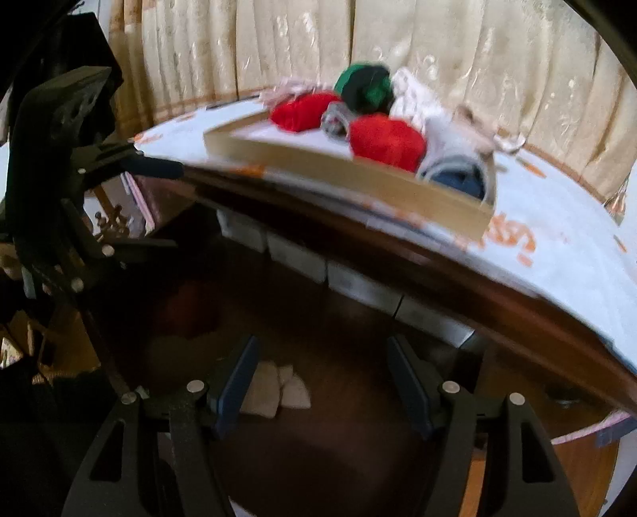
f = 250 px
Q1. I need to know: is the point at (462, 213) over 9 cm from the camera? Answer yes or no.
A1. yes

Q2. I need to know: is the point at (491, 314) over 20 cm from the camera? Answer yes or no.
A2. no

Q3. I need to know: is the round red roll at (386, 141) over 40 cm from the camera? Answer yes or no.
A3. no

